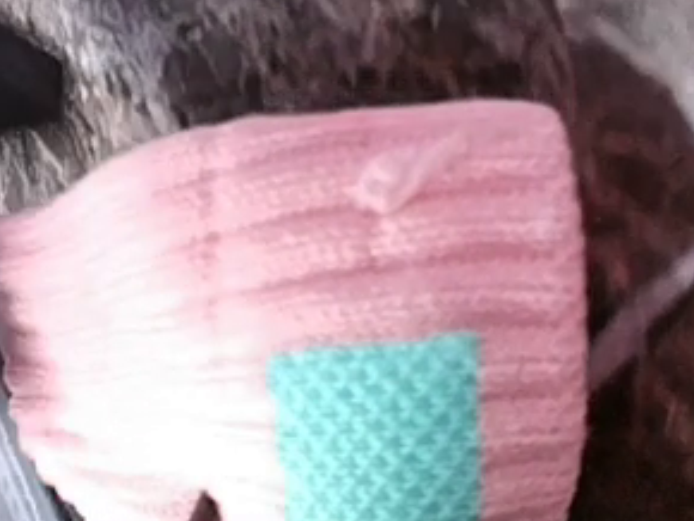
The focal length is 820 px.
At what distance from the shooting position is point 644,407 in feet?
0.220

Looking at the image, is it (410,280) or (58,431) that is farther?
(58,431)

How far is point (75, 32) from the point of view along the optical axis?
0.149 metres

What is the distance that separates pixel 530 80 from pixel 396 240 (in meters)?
0.022

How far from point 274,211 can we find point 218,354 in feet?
0.039

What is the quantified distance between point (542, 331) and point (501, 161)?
0.51 inches

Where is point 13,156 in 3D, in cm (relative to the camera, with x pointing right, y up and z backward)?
(-8.7, 2.7, -20.2)

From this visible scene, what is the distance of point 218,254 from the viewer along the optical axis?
6.2cm

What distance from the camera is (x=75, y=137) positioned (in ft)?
0.525

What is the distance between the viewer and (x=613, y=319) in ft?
0.223

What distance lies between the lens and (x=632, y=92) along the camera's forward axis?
0.201ft

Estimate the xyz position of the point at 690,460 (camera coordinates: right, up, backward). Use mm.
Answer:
(29, -17, -64)

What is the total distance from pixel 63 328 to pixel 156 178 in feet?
0.078

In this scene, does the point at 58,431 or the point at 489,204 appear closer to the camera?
the point at 489,204

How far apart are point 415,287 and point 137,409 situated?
3.3 centimetres

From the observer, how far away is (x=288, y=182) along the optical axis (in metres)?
0.061

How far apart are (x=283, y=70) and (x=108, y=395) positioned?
0.044 metres

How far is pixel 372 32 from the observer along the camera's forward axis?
0.274 ft

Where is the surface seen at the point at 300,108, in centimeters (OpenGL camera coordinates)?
(-0.6, 1.8, -9.7)

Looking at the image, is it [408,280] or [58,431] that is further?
[58,431]

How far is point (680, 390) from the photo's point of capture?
0.064m
